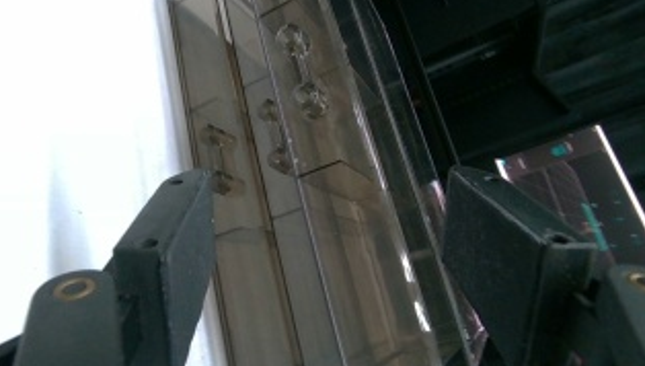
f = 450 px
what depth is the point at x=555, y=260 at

71 mm

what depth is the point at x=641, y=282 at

66 mm

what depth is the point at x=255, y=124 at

220 mm

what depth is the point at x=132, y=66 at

212 mm

